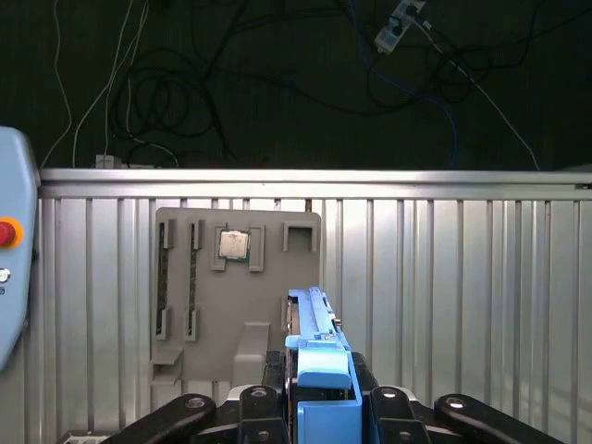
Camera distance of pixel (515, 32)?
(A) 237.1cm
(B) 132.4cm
B
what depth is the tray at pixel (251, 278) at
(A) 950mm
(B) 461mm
B
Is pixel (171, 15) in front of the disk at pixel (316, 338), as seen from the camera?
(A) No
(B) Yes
A
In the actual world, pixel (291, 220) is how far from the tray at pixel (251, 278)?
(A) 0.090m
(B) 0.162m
A
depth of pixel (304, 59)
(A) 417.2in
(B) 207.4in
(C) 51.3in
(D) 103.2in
C
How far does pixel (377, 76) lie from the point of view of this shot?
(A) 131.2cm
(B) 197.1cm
A
